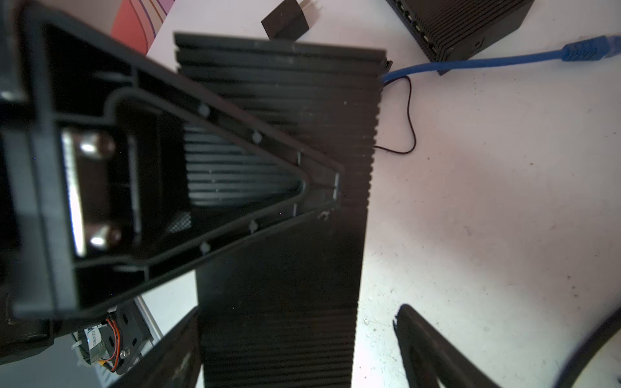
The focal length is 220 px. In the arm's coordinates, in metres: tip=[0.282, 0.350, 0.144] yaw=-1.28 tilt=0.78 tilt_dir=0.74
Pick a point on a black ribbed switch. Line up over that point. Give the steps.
Black ribbed switch: pixel (286, 302)
Spot straight below the gripper: (295, 317)
Gap right in the picture ≈ 0.003 m
Gap up in the picture ≈ 0.010 m
Picture right, in the arm's axes = (cos(yaw), sin(yaw)) = (cos(-1.28), sin(-1.28)) = (0.287, -0.958)
Picture up, in the arm's axes = (-sin(yaw), cos(yaw)) = (0.958, 0.287)
Move = gap right × picture right + gap up × picture up = 0.003 × (0.287, -0.958) + 0.010 × (0.958, 0.287) = (0.010, 0.000) m
Goal = tip + move = (0.282, 0.350) + (0.010, 0.000) = (0.292, 0.350) m
Distance to move = √(0.010² + 0.000²) = 0.010 m
Lined up to begin with (within 0.02 m)? 0.010 < 0.02, so yes
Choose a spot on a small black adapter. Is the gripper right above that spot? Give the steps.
Small black adapter: pixel (286, 20)
Spot straight below the gripper: (295, 317)
Gap right in the picture ≈ -0.053 m
Gap up in the picture ≈ 0.274 m
Picture right, in the arm's axes = (cos(yaw), sin(yaw)) = (cos(-1.28), sin(-1.28)) = (0.287, -0.958)
Picture up, in the arm's axes = (-sin(yaw), cos(yaw)) = (0.958, 0.287)
Move = gap right × picture right + gap up × picture up = -0.053 × (0.287, -0.958) + 0.274 × (0.958, 0.287) = (0.247, 0.129) m
Goal = tip + move = (0.282, 0.350) + (0.247, 0.129) = (0.529, 0.479) m
Distance to move = √(0.247² + 0.129²) = 0.279 m
Lined up (within 0.02 m)? 0.279 ≥ 0.02, so no
